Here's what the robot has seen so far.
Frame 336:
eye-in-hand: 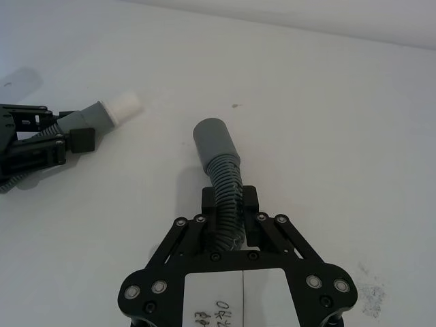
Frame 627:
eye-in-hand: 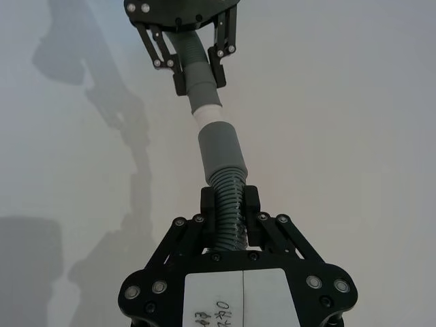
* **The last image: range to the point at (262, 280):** 10 cm
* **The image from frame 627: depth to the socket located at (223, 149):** 18 cm
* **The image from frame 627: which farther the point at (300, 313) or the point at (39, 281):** the point at (39, 281)
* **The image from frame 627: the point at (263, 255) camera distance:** 11 cm
